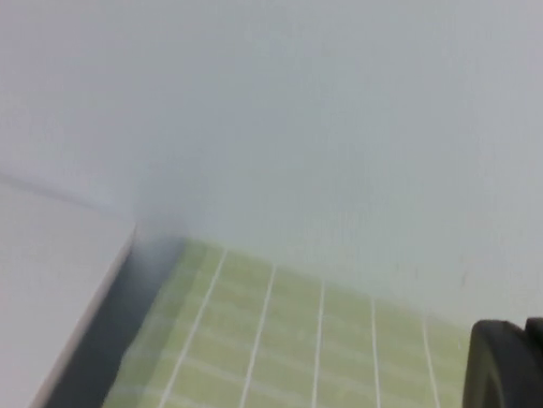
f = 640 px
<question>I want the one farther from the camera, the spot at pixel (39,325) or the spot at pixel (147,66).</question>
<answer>spot at pixel (147,66)</answer>
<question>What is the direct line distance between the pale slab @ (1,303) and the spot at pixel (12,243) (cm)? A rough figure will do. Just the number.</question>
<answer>8</answer>
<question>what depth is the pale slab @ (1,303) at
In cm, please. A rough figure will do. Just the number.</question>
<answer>43</answer>
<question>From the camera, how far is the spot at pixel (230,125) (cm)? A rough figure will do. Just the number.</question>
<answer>54</answer>
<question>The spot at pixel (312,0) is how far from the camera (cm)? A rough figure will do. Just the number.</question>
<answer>49</answer>
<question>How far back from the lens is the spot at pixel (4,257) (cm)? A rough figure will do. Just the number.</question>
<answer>48</answer>
